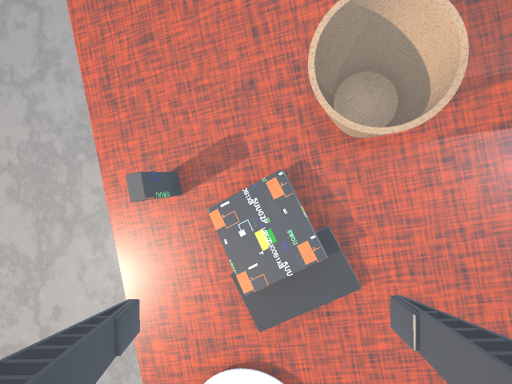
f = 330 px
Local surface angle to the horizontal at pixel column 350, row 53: 85 degrees
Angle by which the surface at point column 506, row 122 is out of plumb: 90 degrees
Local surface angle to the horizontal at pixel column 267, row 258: 9 degrees
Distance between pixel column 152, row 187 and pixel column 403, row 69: 27.0 cm
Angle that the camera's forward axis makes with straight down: 13 degrees
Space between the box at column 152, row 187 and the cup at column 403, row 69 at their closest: 18.5 cm
